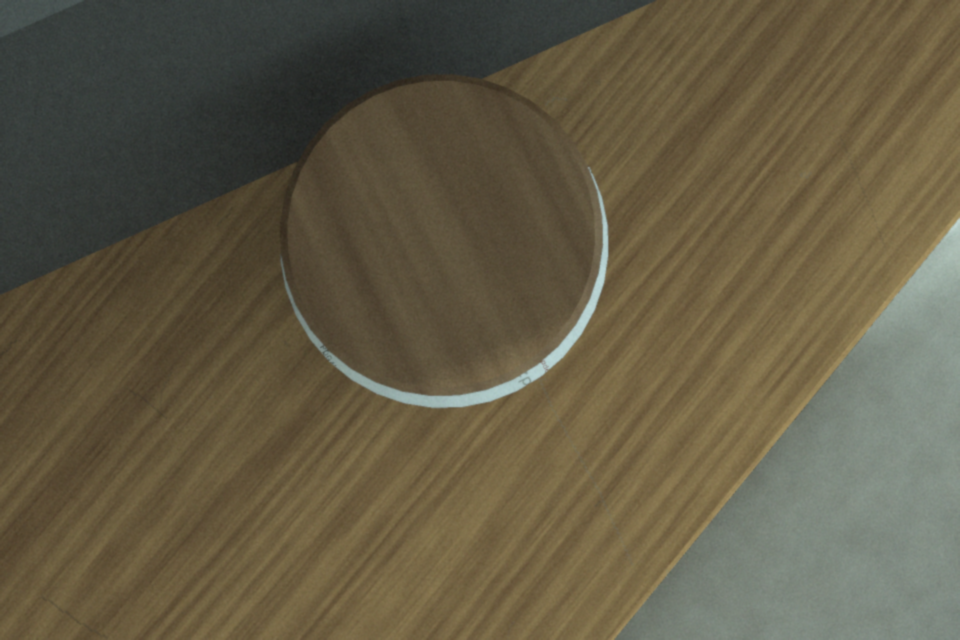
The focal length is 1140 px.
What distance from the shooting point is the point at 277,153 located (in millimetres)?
340

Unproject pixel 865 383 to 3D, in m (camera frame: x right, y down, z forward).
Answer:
(0.304, 0.050, 0.902)

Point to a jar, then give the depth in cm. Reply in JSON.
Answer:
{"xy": [443, 241], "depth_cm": 25.1}

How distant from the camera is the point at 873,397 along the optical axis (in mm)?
860

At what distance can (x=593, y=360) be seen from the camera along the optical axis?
35.9cm

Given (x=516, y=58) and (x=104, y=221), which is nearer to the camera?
(x=104, y=221)

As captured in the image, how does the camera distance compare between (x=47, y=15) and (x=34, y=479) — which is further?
(x=34, y=479)

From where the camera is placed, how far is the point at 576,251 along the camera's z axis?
251mm

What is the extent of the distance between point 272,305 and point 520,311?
0.132 meters

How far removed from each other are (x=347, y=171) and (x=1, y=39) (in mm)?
80

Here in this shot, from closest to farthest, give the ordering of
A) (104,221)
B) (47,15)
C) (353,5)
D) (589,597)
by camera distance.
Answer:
1. (47,15)
2. (353,5)
3. (104,221)
4. (589,597)

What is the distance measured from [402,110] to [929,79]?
0.196 m

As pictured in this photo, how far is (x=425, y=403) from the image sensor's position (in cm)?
26.9

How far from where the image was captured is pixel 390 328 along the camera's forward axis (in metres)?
0.250

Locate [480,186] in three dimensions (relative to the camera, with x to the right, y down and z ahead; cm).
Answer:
(0.0, -2.9, 25.1)

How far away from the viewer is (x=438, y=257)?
0.823ft

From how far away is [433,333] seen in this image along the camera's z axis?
25.0cm

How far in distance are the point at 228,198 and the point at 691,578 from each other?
0.669 meters
